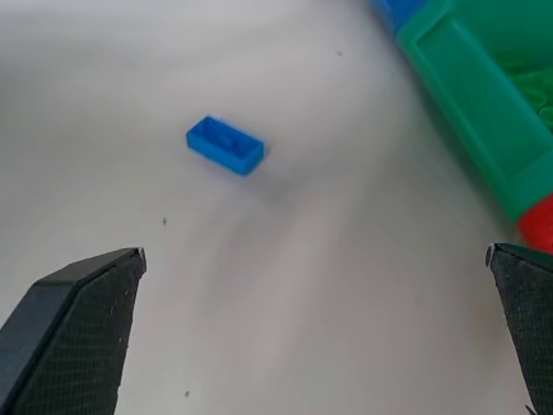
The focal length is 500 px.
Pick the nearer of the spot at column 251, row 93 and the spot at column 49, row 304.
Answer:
the spot at column 49, row 304
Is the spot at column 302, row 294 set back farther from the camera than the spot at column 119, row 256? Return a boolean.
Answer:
true
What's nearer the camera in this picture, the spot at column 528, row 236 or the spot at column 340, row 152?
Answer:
the spot at column 528, row 236
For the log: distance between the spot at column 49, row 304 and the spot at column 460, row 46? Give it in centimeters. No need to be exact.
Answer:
20 centimeters
